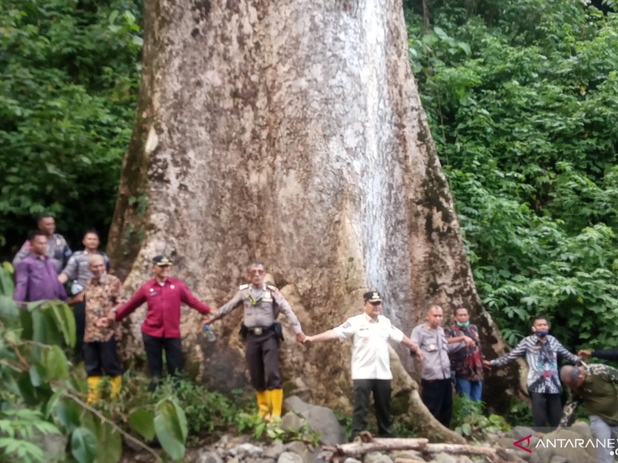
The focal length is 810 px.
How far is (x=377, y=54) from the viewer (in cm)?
891

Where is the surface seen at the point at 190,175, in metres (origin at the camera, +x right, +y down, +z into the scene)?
(-1.21, -0.57, 8.30)

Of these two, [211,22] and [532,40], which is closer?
[211,22]

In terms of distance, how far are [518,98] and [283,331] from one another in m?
7.38

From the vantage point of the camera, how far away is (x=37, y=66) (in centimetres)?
1096

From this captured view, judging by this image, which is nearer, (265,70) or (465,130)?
(265,70)

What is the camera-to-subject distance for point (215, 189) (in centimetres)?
834

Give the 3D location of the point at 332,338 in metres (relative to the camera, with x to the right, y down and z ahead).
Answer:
(0.21, 0.97, 7.39)

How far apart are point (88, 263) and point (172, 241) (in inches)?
33.3

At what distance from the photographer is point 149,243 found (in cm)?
803

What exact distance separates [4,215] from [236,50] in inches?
137

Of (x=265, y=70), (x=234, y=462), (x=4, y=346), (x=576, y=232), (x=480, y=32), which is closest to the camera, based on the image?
(x=4, y=346)

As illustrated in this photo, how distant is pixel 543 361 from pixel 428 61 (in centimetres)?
758

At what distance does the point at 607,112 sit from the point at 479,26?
3354 mm

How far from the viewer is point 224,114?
8.47 meters

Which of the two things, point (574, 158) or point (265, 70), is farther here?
point (574, 158)

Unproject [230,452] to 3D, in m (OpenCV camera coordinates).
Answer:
(-0.66, 1.85, 6.82)

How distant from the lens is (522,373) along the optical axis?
9055 millimetres

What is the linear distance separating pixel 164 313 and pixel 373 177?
2.67m

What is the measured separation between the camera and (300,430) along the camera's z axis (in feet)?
22.9

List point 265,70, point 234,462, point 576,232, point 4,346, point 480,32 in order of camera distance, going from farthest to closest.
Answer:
point 480,32
point 576,232
point 265,70
point 234,462
point 4,346

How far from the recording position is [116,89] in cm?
1104

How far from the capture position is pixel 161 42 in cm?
854
